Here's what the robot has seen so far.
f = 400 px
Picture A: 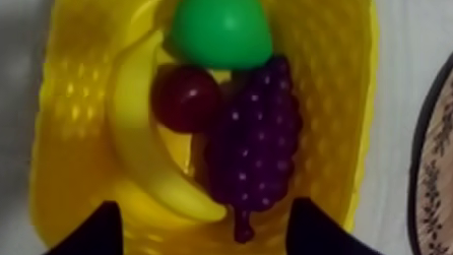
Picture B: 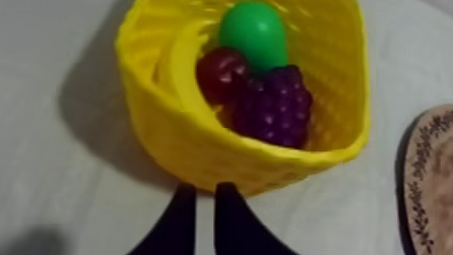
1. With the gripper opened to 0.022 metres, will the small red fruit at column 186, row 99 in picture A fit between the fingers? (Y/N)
N
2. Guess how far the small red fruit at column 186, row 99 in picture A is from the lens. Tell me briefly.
About 0.293 metres.
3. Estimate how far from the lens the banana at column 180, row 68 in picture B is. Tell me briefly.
About 0.353 metres.
